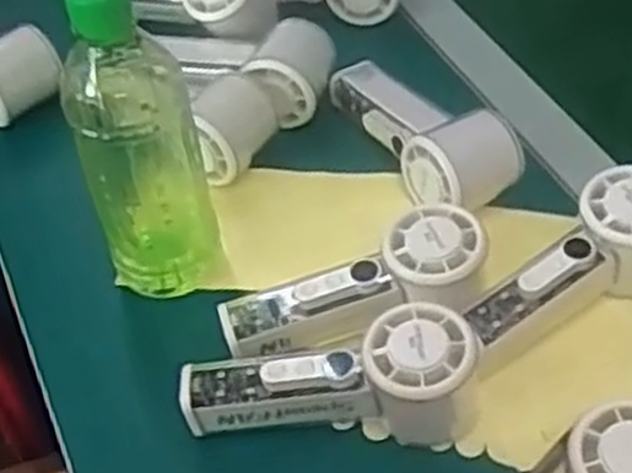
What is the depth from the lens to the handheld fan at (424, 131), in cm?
64.0
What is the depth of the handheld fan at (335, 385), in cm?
50.6
